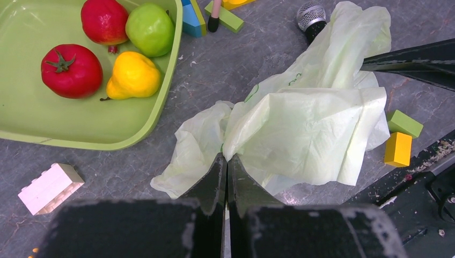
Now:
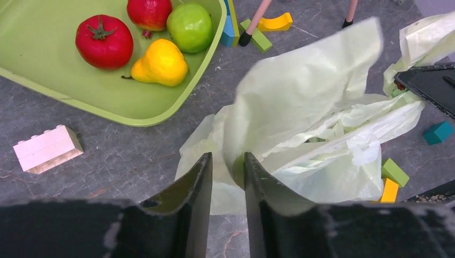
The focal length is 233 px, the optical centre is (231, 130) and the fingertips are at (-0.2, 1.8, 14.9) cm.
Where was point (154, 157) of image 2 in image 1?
[151, 170]
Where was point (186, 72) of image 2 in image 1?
[159, 78]
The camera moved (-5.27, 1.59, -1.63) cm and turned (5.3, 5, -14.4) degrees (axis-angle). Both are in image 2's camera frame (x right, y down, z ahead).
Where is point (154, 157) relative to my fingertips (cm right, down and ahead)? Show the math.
Match in image 1: (151, 170)
Lens distortion: small
Without the rotation = (151, 170) rotated by (-5.3, -5, 14.4) degrees = (115, 169)
Disparity in x = 115 - 154 = -39 px
Pixels from centre = 115 - 231 = -116 px
Depth = (focal length * move right - pixels from centre * move ahead) / disparity = (233 * (-5.27) - (-116) * (-1.63)) / (-39) = (-1227.91 - 189.08) / (-39) = -1416.99 / (-39) = 36.3 cm
Right of the camera = (x - centre x) * depth / focal length = (154 - 231) * 36.3 / 233 = -12.0 cm
Down from the camera = (y - centre y) * depth / focal length = (157 - 130) * 36.3 / 233 = 4.2 cm
From the fingertips = (right, down, depth) - fingertips = (-12.0, 4.2, 36.3) - (-0.2, 1.8, 14.9) = (-11.8, 2.4, 21.4) cm
If I closed now, would that point be between the fingertips? no
